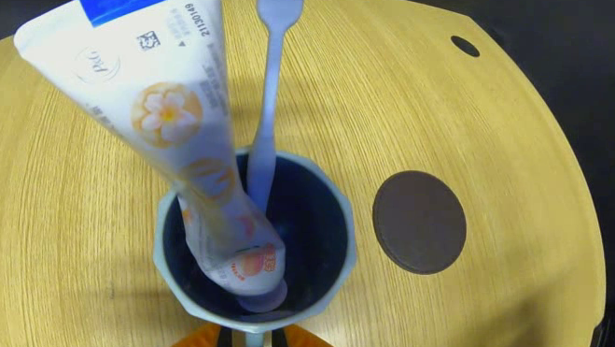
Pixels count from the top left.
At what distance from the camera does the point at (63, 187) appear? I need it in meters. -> about 0.208m
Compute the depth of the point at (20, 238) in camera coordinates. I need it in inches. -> about 6.7in
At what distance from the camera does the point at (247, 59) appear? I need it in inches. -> about 12.8in
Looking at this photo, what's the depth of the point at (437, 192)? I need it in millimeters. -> about 291mm
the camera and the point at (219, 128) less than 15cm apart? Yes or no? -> yes
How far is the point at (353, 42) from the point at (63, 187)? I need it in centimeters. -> about 39.9cm
